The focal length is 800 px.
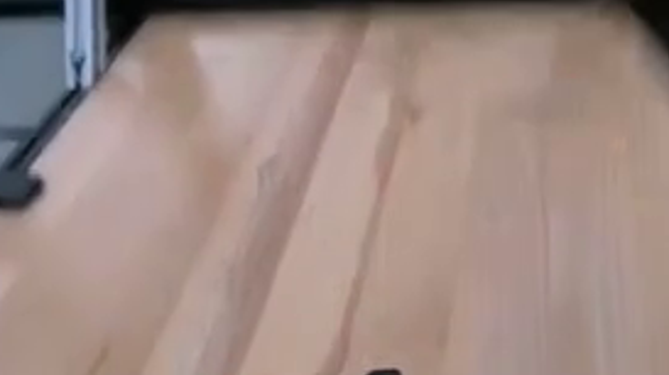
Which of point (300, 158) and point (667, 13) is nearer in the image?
point (667, 13)

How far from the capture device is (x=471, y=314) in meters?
0.366

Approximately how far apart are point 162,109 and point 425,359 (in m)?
0.293

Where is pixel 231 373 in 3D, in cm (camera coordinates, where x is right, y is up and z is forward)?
(-4.5, -8.5, 37.0)

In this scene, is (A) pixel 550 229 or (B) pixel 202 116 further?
(B) pixel 202 116

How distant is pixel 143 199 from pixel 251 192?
0.206 ft

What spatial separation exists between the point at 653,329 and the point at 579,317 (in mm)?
34

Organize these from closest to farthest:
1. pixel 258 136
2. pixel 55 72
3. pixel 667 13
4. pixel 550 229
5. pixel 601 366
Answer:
1. pixel 667 13
2. pixel 601 366
3. pixel 550 229
4. pixel 258 136
5. pixel 55 72

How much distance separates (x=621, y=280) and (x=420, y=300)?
0.321ft

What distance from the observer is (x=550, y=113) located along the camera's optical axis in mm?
484

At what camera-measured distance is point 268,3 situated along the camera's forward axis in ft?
2.170

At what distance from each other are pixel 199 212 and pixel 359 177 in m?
0.090

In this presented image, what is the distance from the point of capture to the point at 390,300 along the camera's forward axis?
15.16 inches

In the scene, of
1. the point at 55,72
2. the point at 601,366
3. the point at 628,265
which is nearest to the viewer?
the point at 601,366

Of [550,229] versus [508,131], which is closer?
[550,229]

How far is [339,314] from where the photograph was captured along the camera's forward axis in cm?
38.5

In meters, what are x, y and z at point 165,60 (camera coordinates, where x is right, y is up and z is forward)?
(-0.116, 0.089, 0.624)

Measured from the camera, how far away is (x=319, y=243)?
0.429 metres

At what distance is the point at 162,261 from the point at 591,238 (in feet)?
0.737

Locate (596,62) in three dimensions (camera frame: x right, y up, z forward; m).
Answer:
(0.176, 0.085, 0.521)

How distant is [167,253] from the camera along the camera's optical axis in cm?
44.6

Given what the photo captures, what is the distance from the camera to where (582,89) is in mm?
500

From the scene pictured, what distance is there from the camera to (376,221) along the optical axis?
435 mm
